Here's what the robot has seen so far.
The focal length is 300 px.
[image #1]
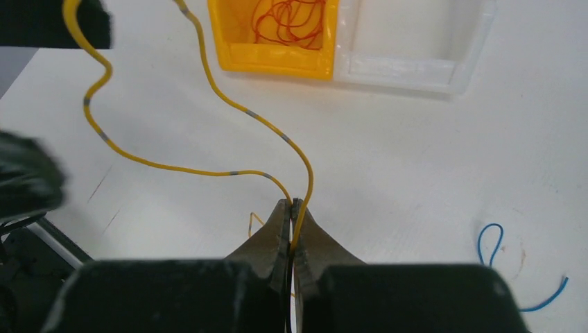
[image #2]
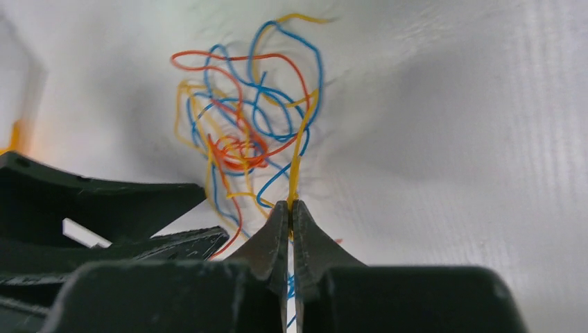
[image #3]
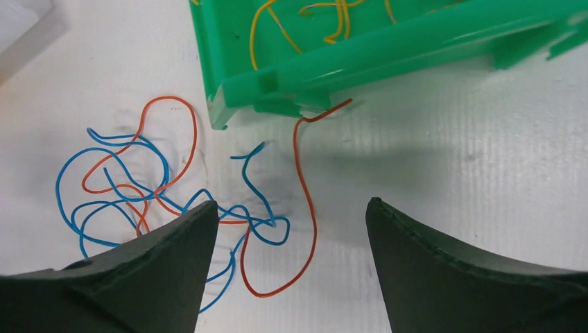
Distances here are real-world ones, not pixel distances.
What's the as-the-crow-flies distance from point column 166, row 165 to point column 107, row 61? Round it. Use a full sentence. Point column 107, row 61 lies at a distance from point column 166, row 165 of about 9 cm.
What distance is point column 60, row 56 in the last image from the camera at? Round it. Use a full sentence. Seen from the camera, point column 60, row 56 in the last image lies at a depth of 24 cm.
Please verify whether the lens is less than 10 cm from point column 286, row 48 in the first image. nope
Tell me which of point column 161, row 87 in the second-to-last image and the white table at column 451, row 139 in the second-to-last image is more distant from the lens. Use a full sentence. Of point column 161, row 87 in the second-to-last image and the white table at column 451, row 139 in the second-to-last image, the more remote from the camera is point column 161, row 87 in the second-to-last image.
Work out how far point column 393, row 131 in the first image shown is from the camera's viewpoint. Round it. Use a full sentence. The distance from the camera to point column 393, row 131 in the first image shown is 30 cm.
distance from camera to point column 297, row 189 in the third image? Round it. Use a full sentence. Along the camera's viewing axis, point column 297, row 189 in the third image is 18 cm out.
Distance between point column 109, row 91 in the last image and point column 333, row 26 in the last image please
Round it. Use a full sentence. From point column 109, row 91 in the last image to point column 333, row 26 in the last image it is 18 cm.
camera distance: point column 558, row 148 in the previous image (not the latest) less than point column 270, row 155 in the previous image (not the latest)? yep
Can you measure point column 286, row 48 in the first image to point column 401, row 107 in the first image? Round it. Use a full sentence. Going straight from point column 286, row 48 in the first image to point column 401, row 107 in the first image covers 13 cm.
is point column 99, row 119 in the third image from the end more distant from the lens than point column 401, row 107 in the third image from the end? yep
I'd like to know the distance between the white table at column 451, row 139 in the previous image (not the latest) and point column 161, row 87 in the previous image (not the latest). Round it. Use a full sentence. Measured in 3D, the distance from the white table at column 451, row 139 in the previous image (not the latest) to point column 161, row 87 in the previous image (not the latest) is 20 cm.
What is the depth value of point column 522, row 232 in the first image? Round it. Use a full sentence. Point column 522, row 232 in the first image sits 26 cm from the camera.
